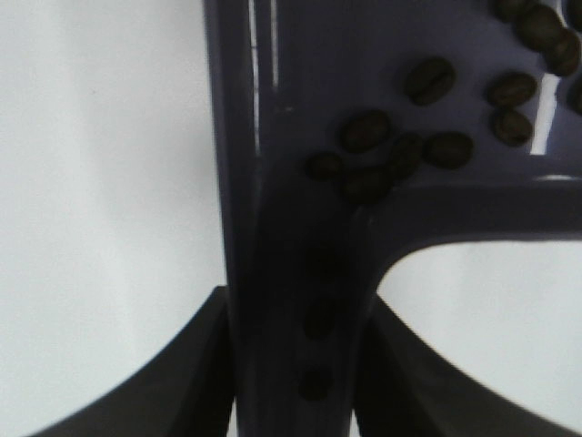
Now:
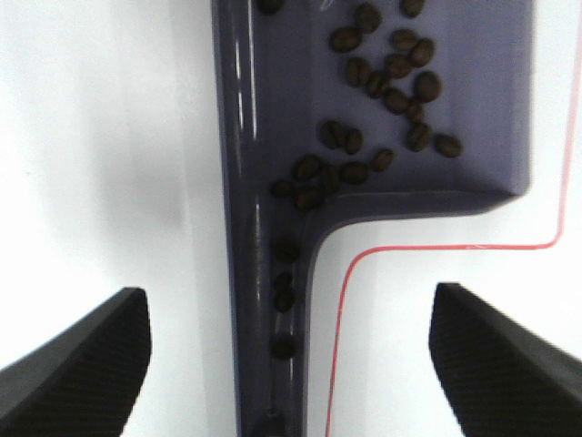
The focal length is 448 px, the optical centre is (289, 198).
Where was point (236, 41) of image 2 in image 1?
out of view
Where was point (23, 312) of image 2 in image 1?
[87, 221]
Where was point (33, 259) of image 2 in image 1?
[99, 172]
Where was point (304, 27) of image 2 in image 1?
out of view
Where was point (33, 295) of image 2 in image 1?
[97, 205]
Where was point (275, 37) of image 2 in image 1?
out of view
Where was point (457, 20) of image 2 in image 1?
out of view
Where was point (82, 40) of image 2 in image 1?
out of view
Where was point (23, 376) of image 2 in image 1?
on the gripper
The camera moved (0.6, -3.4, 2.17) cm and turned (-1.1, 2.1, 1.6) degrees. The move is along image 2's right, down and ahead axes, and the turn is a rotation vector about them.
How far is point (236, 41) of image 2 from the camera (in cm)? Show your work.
Same point in image 1: out of view, so can't triangulate
Estimated depth ~ 14.5 cm
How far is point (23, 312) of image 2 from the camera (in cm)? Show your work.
Same point in image 1: (87, 221)
Lens distortion: small
Without the rotation = (87, 221) rotated by (1.1, -2.1, -1.6) degrees = (68, 219)
Shift in y = 219 - 312 = -93 px
Pixels from centre = 219 - 198 = 21 px
Depth = (focal length * move down - pixels from centre * move ahead) / shift = (448 * (-3.4) - 21 * 2.17) / (-93) = (-1523.2 - 45.57) / (-93) = -1568.77 / (-93) = 16.9 cm
